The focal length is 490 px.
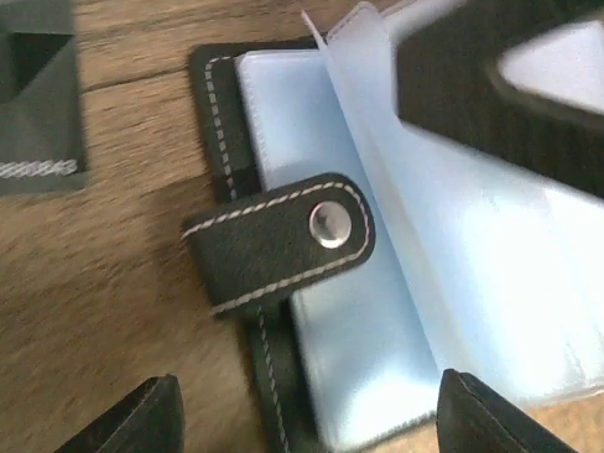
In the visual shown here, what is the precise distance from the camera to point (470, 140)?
0.229 feet

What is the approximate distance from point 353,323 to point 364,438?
2.7cm

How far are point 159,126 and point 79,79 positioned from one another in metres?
0.02

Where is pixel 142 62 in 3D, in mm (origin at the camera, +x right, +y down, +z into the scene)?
(-37, -38, 113)

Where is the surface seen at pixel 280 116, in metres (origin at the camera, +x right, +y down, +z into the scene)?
(-0.005, -0.027, 0.120)

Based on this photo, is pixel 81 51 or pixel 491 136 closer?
pixel 491 136

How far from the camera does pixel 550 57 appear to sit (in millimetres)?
142

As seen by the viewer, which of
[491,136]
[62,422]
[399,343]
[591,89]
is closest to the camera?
[491,136]

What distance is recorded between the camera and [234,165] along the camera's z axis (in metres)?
0.12

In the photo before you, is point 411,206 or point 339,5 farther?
point 339,5

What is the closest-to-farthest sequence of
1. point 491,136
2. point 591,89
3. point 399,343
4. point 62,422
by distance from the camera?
point 491,136
point 62,422
point 399,343
point 591,89

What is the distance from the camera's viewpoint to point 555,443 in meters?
0.06

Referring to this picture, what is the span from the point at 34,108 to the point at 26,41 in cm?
1.5

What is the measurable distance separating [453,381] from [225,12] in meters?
0.10

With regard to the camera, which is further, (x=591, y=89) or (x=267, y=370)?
(x=591, y=89)

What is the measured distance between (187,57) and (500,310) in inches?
3.74

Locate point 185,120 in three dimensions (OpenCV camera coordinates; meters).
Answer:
(-0.028, -0.025, 0.115)

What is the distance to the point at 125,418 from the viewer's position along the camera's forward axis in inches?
2.90

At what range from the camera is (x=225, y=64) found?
119 millimetres

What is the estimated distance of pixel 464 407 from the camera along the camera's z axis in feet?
0.26

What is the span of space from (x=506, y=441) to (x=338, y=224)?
5.5 centimetres

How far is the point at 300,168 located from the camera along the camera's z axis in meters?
0.12

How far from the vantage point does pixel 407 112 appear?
0.246 feet
